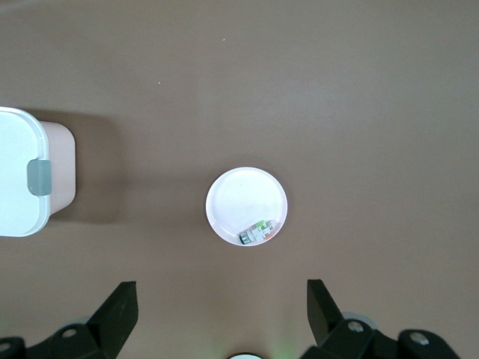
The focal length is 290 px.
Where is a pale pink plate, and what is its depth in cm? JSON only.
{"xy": [239, 199], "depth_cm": 66.7}
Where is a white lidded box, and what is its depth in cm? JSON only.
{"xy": [19, 172], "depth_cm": 51.5}
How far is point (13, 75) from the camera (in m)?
0.636
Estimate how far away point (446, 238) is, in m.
0.675
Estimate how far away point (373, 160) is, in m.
0.649
